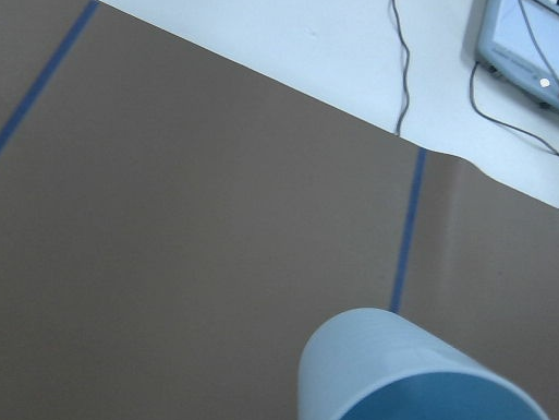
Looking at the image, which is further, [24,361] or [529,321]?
[529,321]

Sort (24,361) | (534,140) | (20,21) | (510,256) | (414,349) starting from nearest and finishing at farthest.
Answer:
1. (414,349)
2. (24,361)
3. (20,21)
4. (510,256)
5. (534,140)

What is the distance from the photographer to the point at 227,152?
0.505 metres

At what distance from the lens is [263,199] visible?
1.639 feet

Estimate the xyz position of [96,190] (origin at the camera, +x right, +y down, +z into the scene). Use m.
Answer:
(-0.163, -0.017, 0.448)

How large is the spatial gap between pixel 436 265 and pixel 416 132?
26.7cm

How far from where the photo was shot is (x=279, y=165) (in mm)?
520

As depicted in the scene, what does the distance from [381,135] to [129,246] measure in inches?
12.07

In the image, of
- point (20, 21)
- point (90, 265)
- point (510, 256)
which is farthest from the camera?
point (510, 256)

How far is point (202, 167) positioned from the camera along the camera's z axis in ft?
1.608

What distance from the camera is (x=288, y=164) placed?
1.718 feet

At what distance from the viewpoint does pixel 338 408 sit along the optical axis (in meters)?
0.147

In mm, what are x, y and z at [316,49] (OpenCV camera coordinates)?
(54, -233, 736)

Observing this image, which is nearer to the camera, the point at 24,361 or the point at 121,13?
the point at 24,361

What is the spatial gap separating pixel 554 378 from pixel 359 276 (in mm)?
239

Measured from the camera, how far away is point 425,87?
78.1 cm

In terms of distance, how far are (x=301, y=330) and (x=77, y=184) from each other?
0.239 meters

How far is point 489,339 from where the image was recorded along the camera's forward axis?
52.8cm

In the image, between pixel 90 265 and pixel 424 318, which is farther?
pixel 424 318

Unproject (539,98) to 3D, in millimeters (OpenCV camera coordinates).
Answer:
(423, -181, 828)

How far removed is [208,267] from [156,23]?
1.221ft

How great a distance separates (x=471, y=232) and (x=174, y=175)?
13.04 inches

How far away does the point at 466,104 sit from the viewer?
79.9 cm
